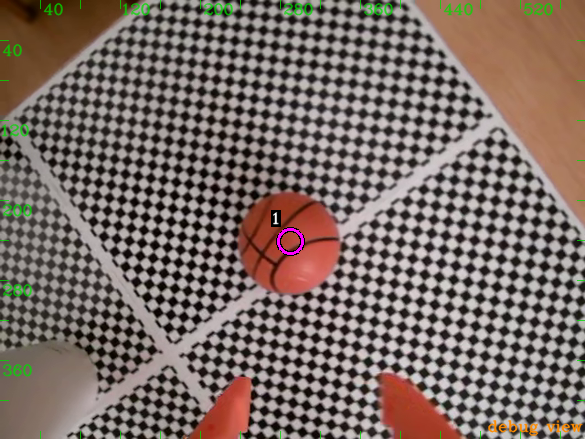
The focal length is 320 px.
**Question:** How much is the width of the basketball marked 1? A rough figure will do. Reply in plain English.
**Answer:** The physical width of the basketball marked 1 comes out to 6 cm.

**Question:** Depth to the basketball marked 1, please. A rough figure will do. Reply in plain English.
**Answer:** The basketball marked 1 sits 17 cm from the camera.

